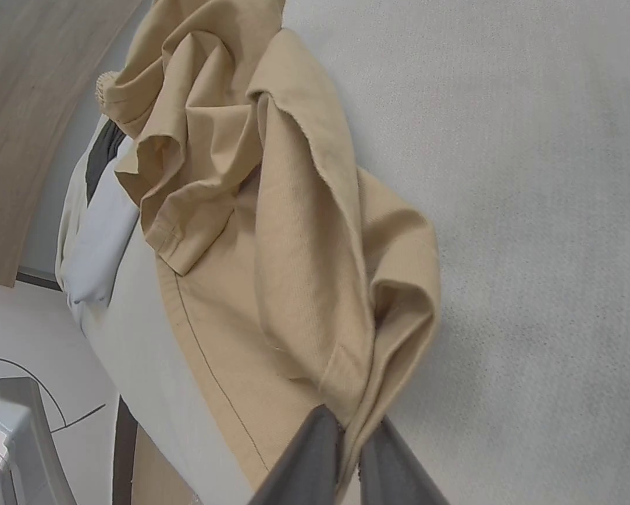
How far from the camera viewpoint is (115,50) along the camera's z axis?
724 millimetres

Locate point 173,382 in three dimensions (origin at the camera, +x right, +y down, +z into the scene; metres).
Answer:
(-0.114, 0.103, 0.220)

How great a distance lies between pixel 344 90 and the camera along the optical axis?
188mm

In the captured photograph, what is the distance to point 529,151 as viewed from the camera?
0.108m

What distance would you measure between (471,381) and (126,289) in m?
0.351

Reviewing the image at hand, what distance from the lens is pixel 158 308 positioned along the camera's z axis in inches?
10.09

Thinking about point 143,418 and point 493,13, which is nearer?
point 493,13

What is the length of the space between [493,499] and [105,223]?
480mm

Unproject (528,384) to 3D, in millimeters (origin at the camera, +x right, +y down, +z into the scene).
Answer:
(77, 49, 89)

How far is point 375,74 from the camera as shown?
175mm

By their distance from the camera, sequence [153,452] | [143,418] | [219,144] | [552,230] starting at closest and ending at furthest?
[552,230] < [219,144] < [143,418] < [153,452]

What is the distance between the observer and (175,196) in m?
0.177

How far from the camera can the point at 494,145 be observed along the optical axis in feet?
0.389

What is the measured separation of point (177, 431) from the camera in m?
0.207

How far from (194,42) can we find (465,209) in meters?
0.199

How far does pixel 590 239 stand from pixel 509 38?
119 mm

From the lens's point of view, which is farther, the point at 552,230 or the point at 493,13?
the point at 493,13

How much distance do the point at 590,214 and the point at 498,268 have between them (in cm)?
4.3

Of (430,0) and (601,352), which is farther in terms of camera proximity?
(430,0)

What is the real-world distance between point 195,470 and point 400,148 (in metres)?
0.255

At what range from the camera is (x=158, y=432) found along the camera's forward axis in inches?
9.03

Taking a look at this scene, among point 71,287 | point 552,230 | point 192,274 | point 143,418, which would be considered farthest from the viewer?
point 71,287

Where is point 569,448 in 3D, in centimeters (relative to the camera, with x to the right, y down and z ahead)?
(8.9, 7.1, 7.3)
